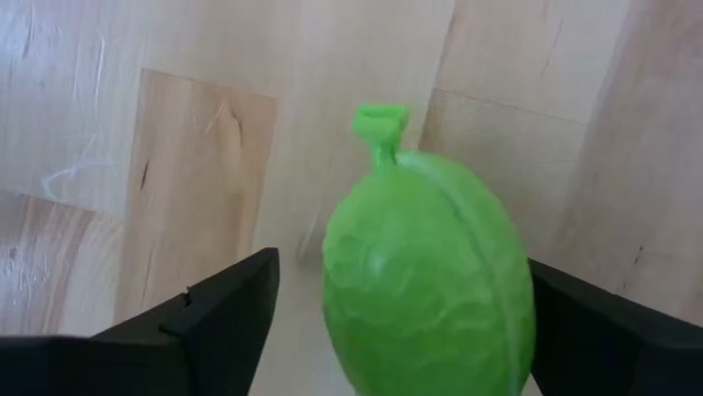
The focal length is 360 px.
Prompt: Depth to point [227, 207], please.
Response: 10.6 cm.

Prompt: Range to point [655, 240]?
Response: 9.9 cm.

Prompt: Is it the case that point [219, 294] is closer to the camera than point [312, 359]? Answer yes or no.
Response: Yes.

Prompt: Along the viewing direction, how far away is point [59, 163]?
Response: 10.7 cm.

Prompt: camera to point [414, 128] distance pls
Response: 9.9 cm.

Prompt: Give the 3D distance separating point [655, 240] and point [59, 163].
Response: 17.6 cm.

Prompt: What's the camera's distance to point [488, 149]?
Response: 9.8 cm.

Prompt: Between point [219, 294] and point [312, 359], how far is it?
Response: 5.3 cm.

